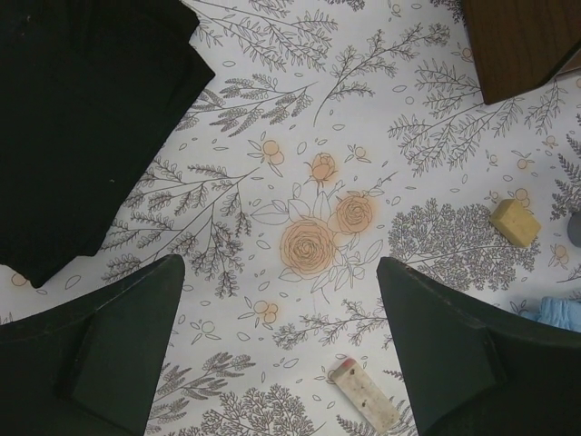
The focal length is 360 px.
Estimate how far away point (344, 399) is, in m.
0.253
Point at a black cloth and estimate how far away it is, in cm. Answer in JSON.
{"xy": [102, 76], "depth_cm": 20.6}
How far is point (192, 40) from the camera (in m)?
0.229
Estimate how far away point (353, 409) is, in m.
0.254
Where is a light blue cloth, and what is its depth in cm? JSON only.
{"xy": [557, 312], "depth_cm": 24.4}
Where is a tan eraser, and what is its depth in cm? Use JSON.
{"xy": [511, 218], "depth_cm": 26.3}
